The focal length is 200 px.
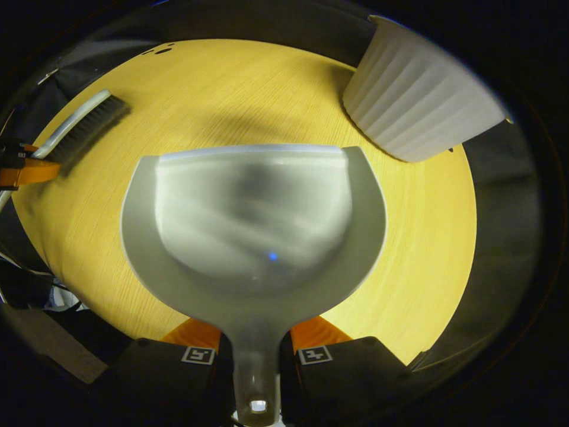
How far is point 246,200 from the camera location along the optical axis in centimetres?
16.1

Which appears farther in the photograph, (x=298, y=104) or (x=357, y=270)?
(x=298, y=104)

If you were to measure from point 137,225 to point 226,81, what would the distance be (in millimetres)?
253

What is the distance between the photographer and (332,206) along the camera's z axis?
6.68 inches

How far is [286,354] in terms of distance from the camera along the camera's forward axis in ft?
0.23

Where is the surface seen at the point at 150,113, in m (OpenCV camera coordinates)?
(-0.172, -0.158, 0.174)

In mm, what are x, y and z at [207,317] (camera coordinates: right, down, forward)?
(-47, 76, 97)

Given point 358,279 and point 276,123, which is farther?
point 276,123

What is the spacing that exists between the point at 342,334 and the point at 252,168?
158mm

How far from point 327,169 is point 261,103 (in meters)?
0.14

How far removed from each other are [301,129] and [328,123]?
45mm

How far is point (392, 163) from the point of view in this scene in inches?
9.14

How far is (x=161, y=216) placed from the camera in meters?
0.14

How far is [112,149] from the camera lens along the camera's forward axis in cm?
15.4

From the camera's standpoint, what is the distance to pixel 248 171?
16.1 centimetres

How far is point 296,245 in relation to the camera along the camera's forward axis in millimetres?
160

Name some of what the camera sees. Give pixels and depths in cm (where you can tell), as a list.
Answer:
- white dustpan (254, 225): 15.9 cm
- white ribbed garbage bin (416, 107)

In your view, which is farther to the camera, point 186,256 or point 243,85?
point 243,85
